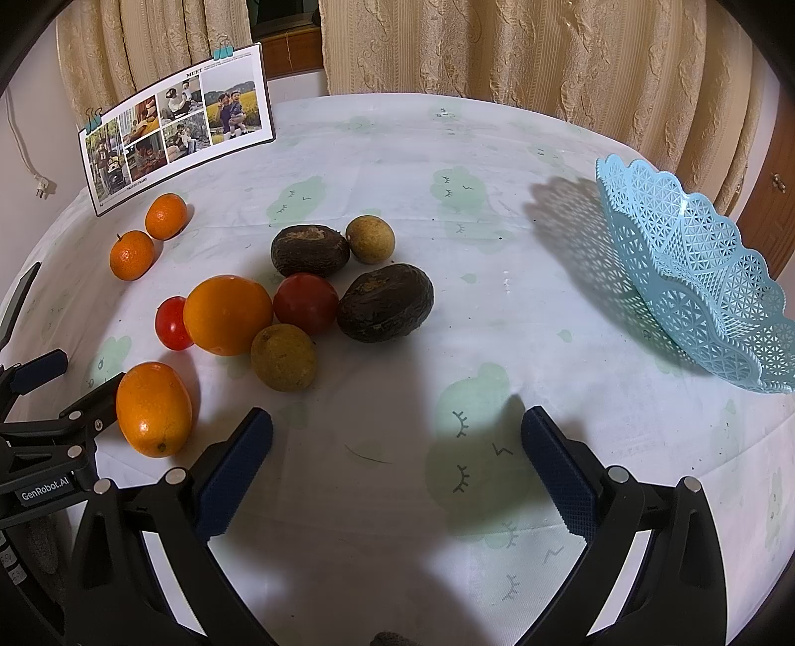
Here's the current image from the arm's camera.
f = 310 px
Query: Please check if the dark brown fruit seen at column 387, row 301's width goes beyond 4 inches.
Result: No.
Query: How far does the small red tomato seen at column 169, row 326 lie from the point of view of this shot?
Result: About 4.7 inches.
